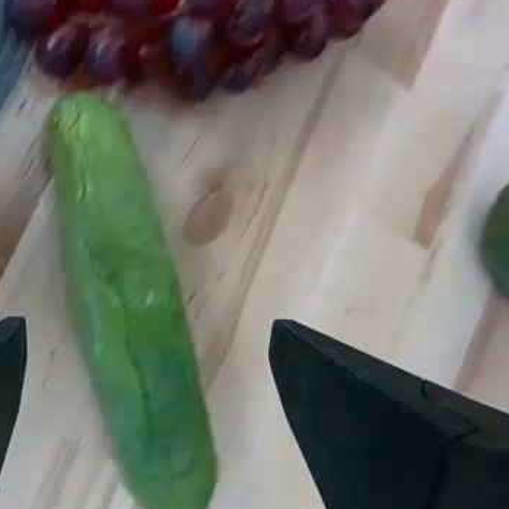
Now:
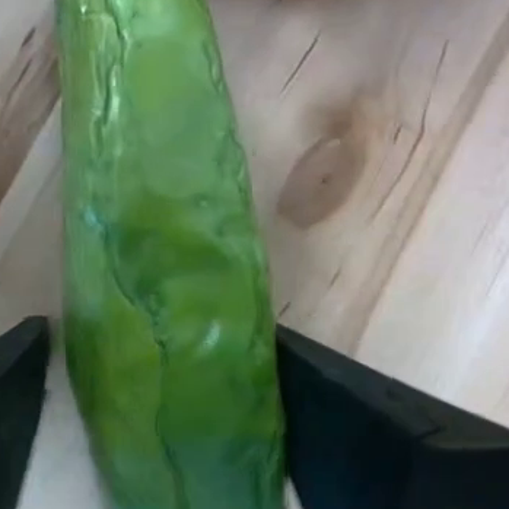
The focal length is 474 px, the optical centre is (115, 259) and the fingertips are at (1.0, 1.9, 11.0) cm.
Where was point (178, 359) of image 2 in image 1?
[132, 312]
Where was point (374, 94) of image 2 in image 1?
[235, 165]
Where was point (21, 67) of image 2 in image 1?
[28, 162]
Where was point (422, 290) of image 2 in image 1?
[275, 281]
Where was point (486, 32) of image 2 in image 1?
[296, 129]
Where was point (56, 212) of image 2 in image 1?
[54, 244]
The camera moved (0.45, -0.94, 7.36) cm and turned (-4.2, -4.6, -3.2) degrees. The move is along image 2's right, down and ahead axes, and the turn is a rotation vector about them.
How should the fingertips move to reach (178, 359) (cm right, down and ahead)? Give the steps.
In image 1: (132, 312)
Lens distortion: small
Without the rotation = (132, 312) rotated by (4.2, 4.6, 3.2) degrees = (168, 279)
Shift in y = 279 − 359 = -80 px
Pixels from centre = 279 − 259 = 20 px
Depth = (focal length × move down − pixels from centre × move ahead) / shift = (474 × (-0.94) − 20 × 7.36) / (-80) = (-445.56 − 147.2) / (-80) = -592.76 / (-80) = 7.4 cm
Right of the camera = (x − centre x) × depth / focal length = (178 − 115) × 7.4 / 474 = 1.0 cm
Down from the camera = (y − centre y) × depth / focal length = (359 − 259) × 7.4 / 474 = 1.6 cm
From the fingertips = (right, down, depth) − fingertips = (1.0, 1.6, 7.4) − (1.0, 1.9, 11.0) = (0.0, -0.3, -3.6) cm
Would closing now pinch that exact spot? maybe
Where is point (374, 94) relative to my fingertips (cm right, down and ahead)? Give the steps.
In image 1: (235, 165)
Lens distortion: small
Without the rotation = (235, 165) rotated by (4.2, 4.6, 3.2) degrees = (285, 134)
Shift in x = 285 − 374 = -89 px
Pixels from centre = 285 − 115 = 170 px
Depth = (focal length × move right − pixels from centre × move ahead) / shift = (474 × 0.45 − 170 × 7.36) / (-89) = (213.3 − 1251.2) / (-89) = -1037.9 / (-89) = 11.7 cm
Right of the camera = (x − centre x) × depth / focal length = (374 − 115) × 11.7 / 474 = 6.4 cm
Down from the camera = (y − centre y) × depth / focal length = (94 − 259) × 11.7 / 474 = -4.1 cm
From the fingertips = (right, down, depth) − fingertips = (6.4, -4.1, 11.7) − (1.0, 1.9, 11.0) = (5.4, -6.0, 0.7) cm
Would closing now pinch that exact spot? no
